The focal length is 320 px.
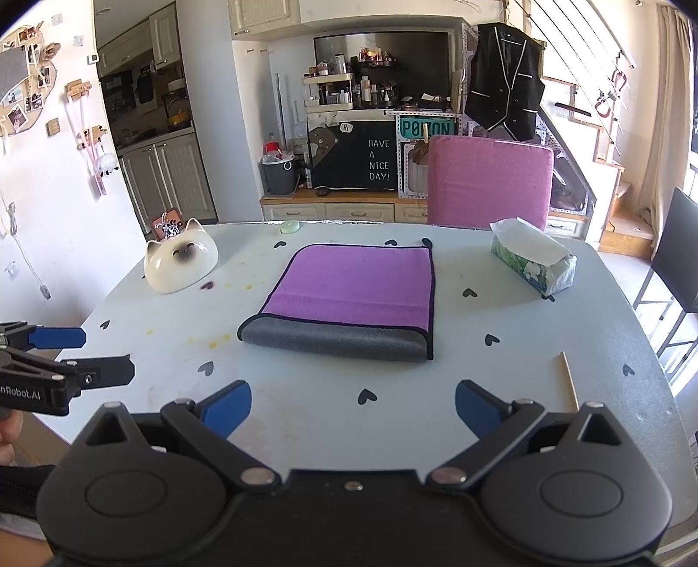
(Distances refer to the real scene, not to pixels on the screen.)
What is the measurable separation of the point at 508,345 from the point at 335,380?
10.72 inches

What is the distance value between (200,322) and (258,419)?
254 mm

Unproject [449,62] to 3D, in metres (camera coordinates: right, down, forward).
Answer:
(0.673, -1.731, 1.789)

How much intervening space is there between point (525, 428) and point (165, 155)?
2.880 meters

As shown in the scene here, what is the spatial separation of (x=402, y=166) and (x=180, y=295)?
1.733 m

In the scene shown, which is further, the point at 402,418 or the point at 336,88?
the point at 336,88

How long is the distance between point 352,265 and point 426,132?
5.073ft

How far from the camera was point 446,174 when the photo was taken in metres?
1.682

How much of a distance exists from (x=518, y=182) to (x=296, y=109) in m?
1.766

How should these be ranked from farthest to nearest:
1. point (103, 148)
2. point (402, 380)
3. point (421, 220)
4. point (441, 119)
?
point (421, 220), point (441, 119), point (103, 148), point (402, 380)

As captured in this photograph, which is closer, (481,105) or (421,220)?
(481,105)

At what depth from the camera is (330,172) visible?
7.083 feet

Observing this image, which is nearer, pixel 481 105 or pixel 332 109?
pixel 481 105

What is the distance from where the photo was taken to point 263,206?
2316mm

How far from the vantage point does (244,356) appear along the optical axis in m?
0.489

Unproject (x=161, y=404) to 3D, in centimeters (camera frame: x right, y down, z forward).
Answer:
(-29.9, 15.5, 41.7)

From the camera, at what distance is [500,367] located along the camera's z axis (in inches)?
17.18

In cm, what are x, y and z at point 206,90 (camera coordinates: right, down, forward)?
(-105.3, -149.4, 173.8)

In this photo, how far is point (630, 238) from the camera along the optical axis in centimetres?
180.9

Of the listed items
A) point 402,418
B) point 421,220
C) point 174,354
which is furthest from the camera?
point 421,220

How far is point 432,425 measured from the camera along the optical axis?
1.244 ft

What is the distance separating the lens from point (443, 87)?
1.910 meters

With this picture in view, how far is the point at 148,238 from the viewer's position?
2632 mm
